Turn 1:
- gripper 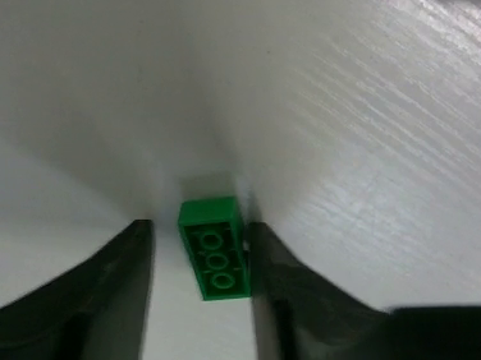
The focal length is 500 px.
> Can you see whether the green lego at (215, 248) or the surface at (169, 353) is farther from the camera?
The surface at (169, 353).
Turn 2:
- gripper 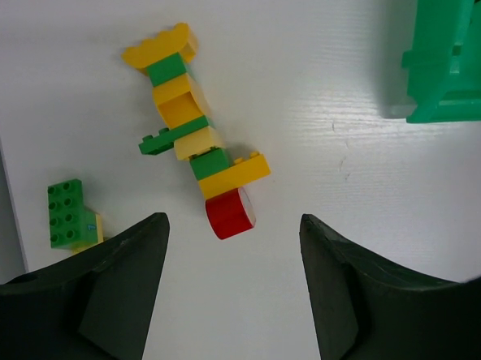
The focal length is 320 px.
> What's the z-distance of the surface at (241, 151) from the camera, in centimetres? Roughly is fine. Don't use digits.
Thirty-two centimetres.
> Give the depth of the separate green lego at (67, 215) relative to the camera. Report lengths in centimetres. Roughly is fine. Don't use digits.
Thirty centimetres.
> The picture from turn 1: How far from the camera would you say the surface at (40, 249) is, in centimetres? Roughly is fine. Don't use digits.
Sixteen centimetres.
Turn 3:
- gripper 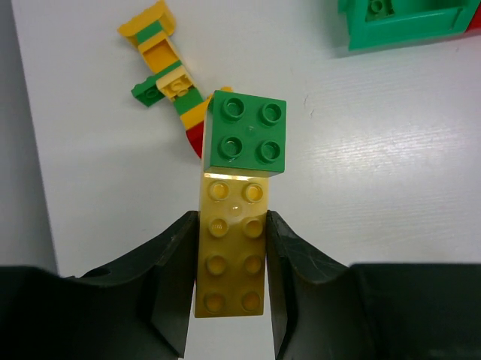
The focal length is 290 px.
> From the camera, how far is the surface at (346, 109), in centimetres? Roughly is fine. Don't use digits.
Thirty-five centimetres.
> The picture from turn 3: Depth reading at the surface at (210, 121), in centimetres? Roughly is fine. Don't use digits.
Twelve centimetres.
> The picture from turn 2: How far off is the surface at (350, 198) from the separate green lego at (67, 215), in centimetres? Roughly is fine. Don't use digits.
Twenty-eight centimetres.
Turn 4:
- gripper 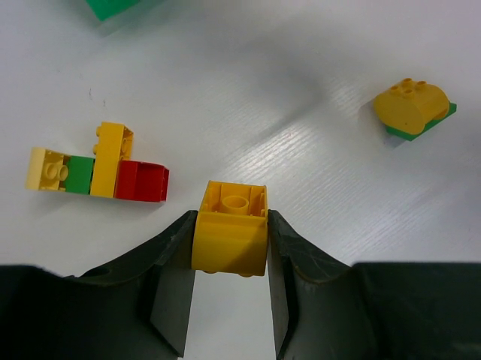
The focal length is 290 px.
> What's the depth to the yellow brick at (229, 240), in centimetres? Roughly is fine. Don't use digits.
Twelve centimetres.
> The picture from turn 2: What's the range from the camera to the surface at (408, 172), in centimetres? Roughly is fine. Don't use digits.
Thirty-three centimetres.
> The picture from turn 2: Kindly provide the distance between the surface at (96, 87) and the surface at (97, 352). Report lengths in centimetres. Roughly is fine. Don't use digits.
Twenty-eight centimetres.
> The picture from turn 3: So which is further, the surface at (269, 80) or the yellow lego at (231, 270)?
The surface at (269, 80).
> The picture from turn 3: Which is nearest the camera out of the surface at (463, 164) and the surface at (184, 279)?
The surface at (184, 279).
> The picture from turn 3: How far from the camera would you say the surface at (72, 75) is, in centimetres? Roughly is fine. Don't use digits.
Thirty-seven centimetres.
